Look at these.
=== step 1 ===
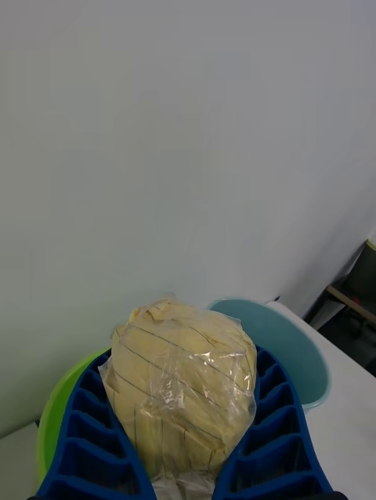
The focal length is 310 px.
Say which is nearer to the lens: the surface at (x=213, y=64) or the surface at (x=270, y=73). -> surface at (x=213, y=64)
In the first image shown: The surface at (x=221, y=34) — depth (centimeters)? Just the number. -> 28.0
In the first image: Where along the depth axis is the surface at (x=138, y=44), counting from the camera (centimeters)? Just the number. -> 23.5
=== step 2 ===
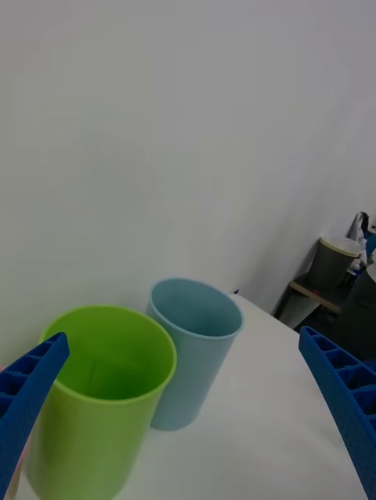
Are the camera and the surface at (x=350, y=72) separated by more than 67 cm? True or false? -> true
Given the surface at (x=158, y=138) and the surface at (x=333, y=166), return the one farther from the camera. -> surface at (x=333, y=166)
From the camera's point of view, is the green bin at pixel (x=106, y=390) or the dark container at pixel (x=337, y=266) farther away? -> dark container
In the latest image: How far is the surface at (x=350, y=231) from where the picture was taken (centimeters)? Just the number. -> 209.0
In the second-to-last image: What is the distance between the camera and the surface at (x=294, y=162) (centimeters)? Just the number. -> 51.0
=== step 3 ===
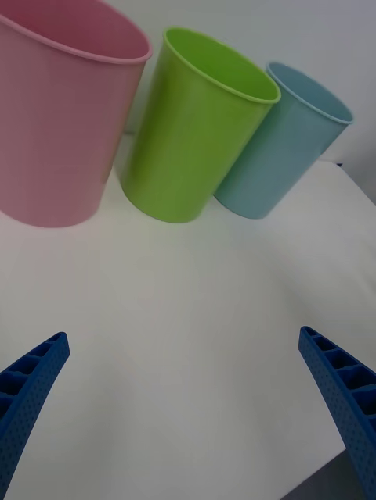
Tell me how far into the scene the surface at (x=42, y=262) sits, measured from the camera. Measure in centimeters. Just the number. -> 36.5
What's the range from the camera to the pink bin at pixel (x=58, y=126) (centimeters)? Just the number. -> 28.8
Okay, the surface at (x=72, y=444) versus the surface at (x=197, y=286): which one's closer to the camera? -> surface at (x=72, y=444)
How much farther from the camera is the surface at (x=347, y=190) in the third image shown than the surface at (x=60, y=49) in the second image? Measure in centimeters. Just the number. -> 54.4
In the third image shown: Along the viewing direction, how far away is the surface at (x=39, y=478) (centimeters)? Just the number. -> 24.5
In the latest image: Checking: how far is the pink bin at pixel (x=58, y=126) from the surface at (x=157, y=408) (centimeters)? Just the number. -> 29.4
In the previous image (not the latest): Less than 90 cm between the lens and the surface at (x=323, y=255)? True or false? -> false
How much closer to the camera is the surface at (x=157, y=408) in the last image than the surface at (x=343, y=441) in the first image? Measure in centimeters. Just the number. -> 25.2
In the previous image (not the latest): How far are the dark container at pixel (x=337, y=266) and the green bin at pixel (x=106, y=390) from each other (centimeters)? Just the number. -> 141.7
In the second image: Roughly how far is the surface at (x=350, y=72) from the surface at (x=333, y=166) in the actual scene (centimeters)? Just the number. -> 37.1
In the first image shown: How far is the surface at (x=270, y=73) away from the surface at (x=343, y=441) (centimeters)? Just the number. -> 63.0
